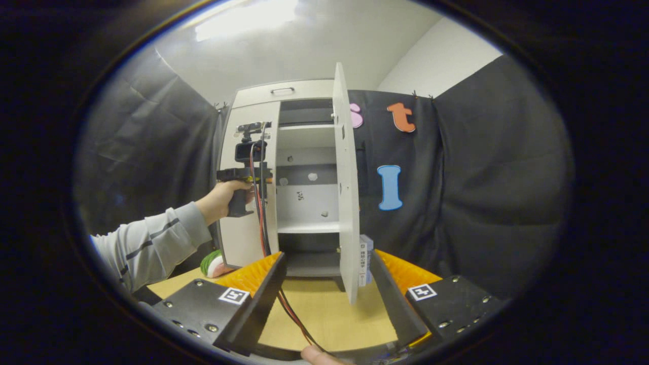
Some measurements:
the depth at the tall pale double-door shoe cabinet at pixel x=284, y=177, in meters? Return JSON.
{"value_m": 0.905}
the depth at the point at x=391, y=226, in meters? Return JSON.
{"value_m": 0.950}
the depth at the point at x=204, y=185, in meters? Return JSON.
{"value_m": 0.770}
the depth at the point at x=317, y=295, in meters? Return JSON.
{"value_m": 0.542}
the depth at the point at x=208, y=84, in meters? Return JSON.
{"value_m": 1.272}
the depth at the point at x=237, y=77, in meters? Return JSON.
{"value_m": 1.362}
